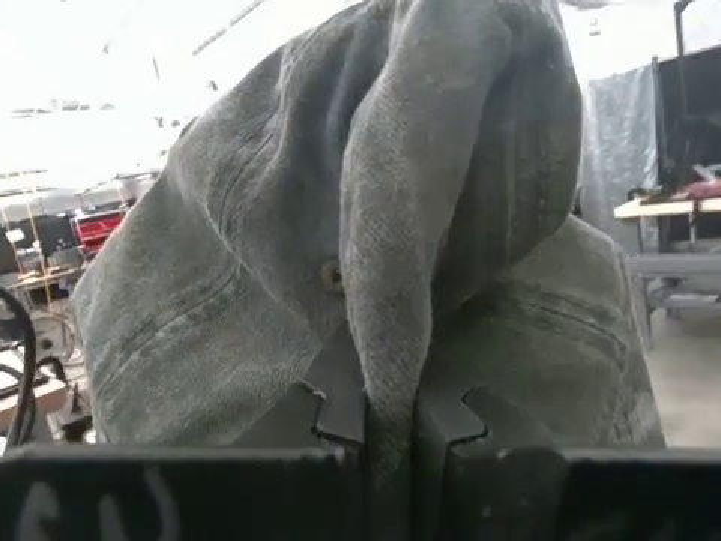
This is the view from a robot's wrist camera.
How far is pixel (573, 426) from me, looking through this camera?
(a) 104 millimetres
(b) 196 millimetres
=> (a)
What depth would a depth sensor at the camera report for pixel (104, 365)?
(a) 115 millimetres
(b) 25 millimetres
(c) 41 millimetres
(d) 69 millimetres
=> (a)
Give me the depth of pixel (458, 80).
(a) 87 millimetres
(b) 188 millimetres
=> (a)
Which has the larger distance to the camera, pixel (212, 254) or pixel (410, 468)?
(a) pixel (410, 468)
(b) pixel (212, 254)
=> (b)
